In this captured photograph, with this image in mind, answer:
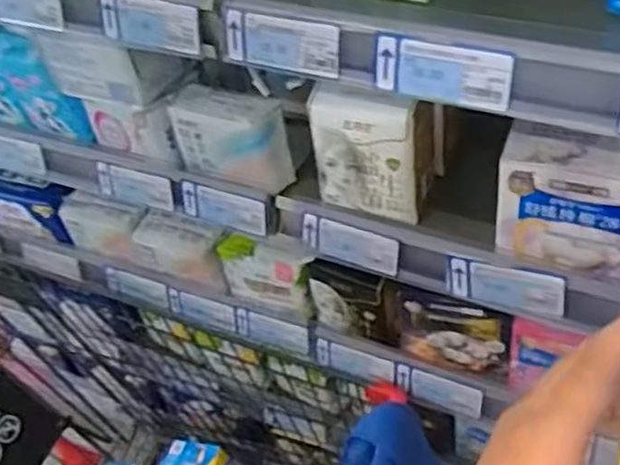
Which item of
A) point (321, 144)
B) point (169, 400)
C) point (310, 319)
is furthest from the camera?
point (169, 400)

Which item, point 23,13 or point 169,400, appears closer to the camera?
point 23,13

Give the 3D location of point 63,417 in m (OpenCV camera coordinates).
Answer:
(-0.357, 0.267, 1.116)

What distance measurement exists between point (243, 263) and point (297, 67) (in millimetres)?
347

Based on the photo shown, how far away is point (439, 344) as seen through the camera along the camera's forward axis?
0.743 m

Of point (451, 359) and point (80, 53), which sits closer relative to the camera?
point (80, 53)

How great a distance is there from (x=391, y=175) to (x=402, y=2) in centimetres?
14.5

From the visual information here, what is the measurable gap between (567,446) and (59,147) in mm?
687

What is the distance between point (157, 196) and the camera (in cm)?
74.7

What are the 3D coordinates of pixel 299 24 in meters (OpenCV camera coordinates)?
(-0.007, -0.147, 0.511)

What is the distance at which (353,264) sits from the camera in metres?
0.672

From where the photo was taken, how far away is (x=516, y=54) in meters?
0.438

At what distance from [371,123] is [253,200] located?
0.159m

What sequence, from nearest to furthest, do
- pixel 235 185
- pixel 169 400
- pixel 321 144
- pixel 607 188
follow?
pixel 607 188, pixel 321 144, pixel 235 185, pixel 169 400

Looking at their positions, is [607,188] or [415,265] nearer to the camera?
[607,188]

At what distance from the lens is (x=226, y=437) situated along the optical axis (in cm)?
111.4

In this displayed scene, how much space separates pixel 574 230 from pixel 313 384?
0.473 meters

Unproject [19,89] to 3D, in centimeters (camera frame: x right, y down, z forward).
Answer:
(-30.9, -15.3, 79.9)

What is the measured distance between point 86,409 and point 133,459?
4.54 inches

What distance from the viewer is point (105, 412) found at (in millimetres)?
1233

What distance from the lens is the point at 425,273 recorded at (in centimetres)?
63.5

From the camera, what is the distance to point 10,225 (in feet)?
3.434

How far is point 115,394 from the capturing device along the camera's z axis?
121.4 centimetres
